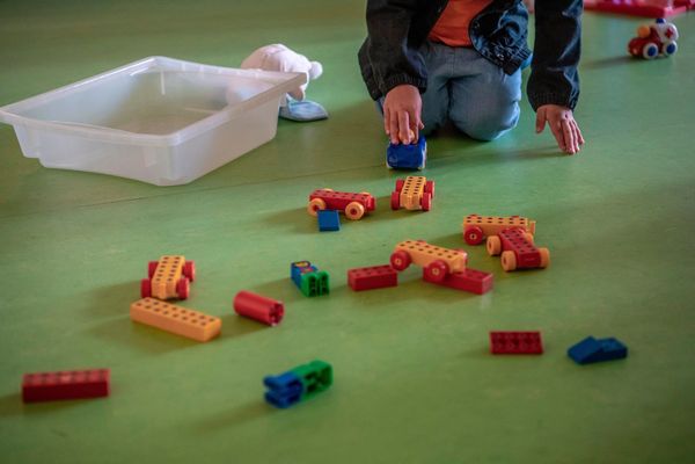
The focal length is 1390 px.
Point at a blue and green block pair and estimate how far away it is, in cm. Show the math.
Pixel: (298, 384)
Edges: (265, 397), (331, 370)
Size in the image = √((331 - 265)² + (397 - 370)²) = 71 px
Actual size ≈ 7.9 cm
Depth = focal length × actual size / size in the image = 1390 × 7.9 / 71 = 154.7 cm
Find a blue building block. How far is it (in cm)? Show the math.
Pixel: (597, 350)
Edges: (568, 353), (627, 348)
Size in the image = √((627 - 568)² + (353 - 348)²) = 59 px
Actual size ≈ 6.9 cm
Depth = focal length × actual size / size in the image = 1390 × 6.9 / 59 = 162.6 cm
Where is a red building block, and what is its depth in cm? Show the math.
Pixel: (65, 385)
Edges: (22, 389), (109, 381)
Size in the image = √((109 - 22)² + (389 - 381)²) = 87 px
Actual size ≈ 9.8 cm
Depth = focal length × actual size / size in the image = 1390 × 9.8 / 87 = 156.6 cm
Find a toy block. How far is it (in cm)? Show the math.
Pixel: (176, 319)
Edges: (131, 307), (219, 331)
Size in the image = √((219 - 131)² + (331 - 307)²) = 91 px
Actual size ≈ 11.1 cm
Depth = focal length × actual size / size in the image = 1390 × 11.1 / 91 = 169.5 cm
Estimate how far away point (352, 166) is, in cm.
231.9
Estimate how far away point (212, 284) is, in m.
1.840
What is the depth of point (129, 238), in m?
2.004
